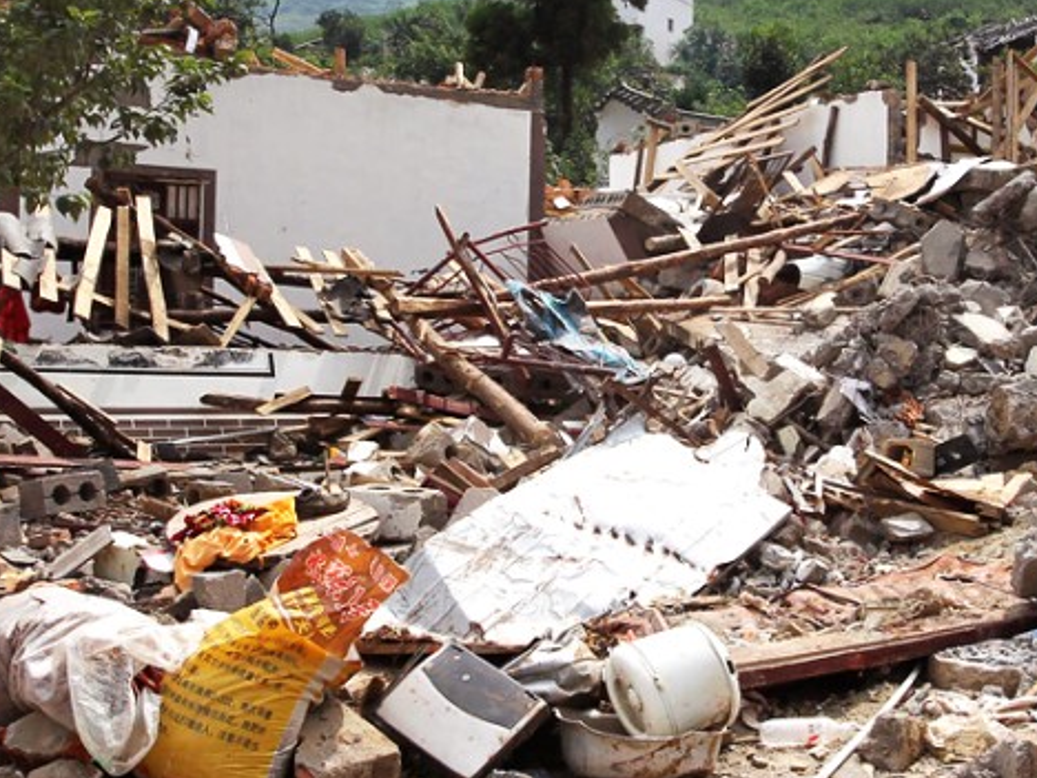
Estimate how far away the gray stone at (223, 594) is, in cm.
621.1
